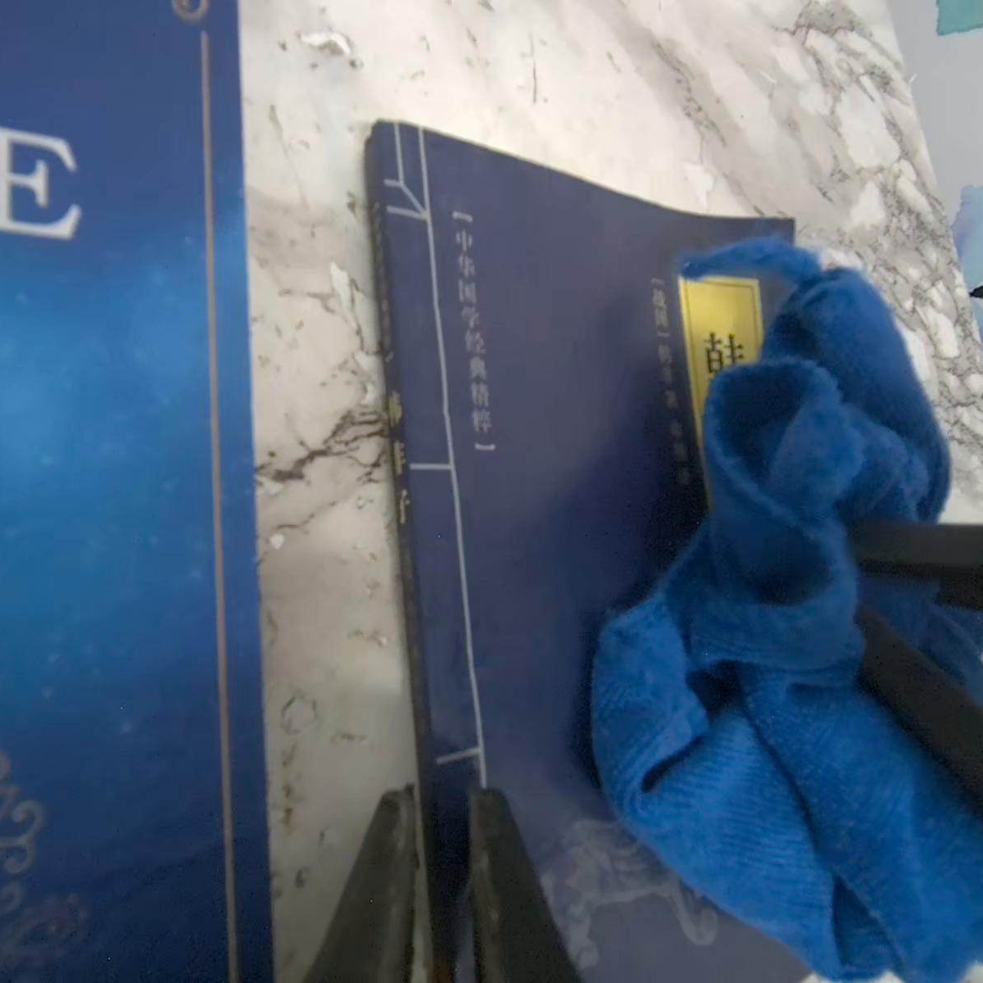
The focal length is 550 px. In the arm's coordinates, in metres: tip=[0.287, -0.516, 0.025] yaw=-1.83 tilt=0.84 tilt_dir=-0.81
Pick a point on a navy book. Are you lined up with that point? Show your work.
Navy book: pixel (537, 444)
Going straight down, the gripper lands at: (425, 810)
Error right in the image ~ 0.022 m
Error up in the image ~ 0.063 m
Image right, in the arm's axes = (cos(yaw), sin(yaw)) = (cos(-1.83), sin(-1.83)) = (-0.256, -0.967)
Image up, in the arm's axes = (-sin(yaw), cos(yaw)) = (0.967, -0.256)
Move = error right * image right + error up * image up = 0.022 * (-0.256, -0.967) + 0.063 * (0.967, -0.256) = (0.055, -0.037) m
New position = tip + move = (0.287, -0.516) + (0.055, -0.037) = (0.342, -0.553) m
Length of the move = sqrt(0.055**2 + (-0.037)**2) = 0.066 m
Lined up (within 0.02 m)? 0.066 >= 0.02, so no
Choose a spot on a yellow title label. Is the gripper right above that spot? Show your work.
Yellow title label: pixel (722, 325)
Going straight down, the gripper lands at: (425, 810)
Error right in the image ~ 0.069 m
Error up in the image ~ 0.094 m
Image right, in the arm's axes = (cos(yaw), sin(yaw)) = (cos(-1.83), sin(-1.83)) = (-0.256, -0.967)
Image up, in the arm's axes = (-sin(yaw), cos(yaw)) = (0.967, -0.256)
Move = error right * image right + error up * image up = 0.069 * (-0.256, -0.967) + 0.094 * (0.967, -0.256) = (0.073, -0.091) m
New position = tip + move = (0.287, -0.516) + (0.073, -0.091) = (0.360, -0.607) m
Length of the move = sqrt(0.073**2 + (-0.091)**2) = 0.117 m
Lined up (within 0.02 m)? 0.117 >= 0.02, so no
